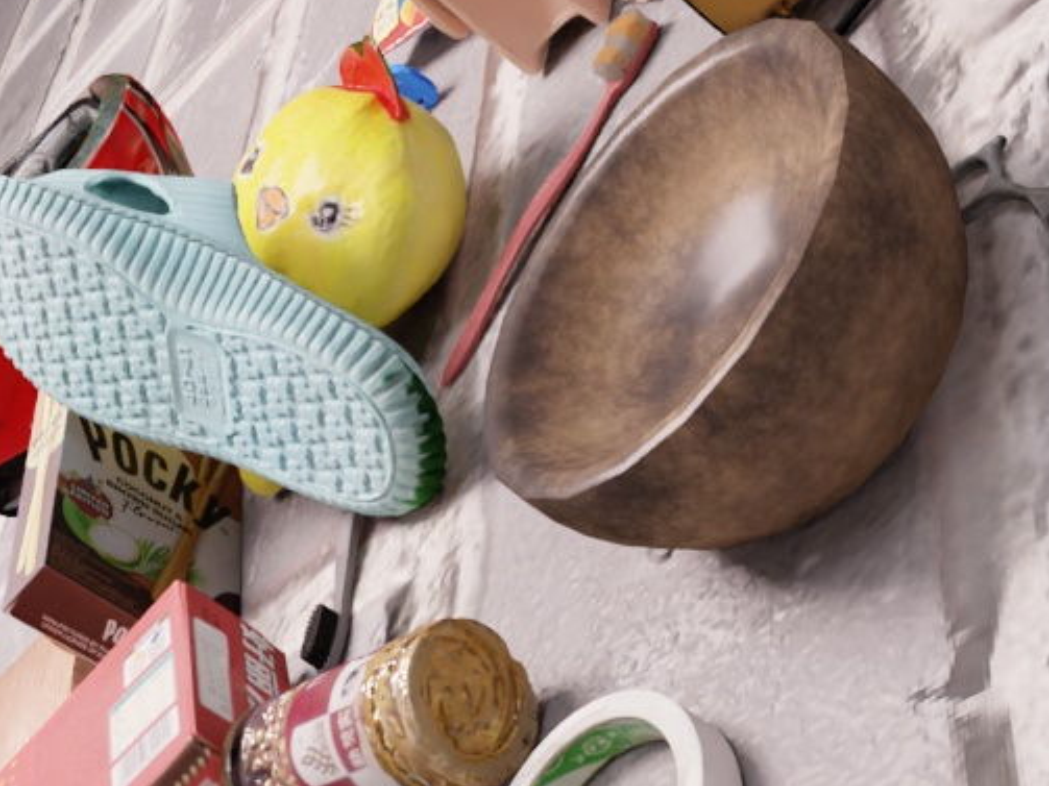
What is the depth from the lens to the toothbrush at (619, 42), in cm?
81.4
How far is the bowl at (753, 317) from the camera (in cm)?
57.2
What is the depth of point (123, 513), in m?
0.87
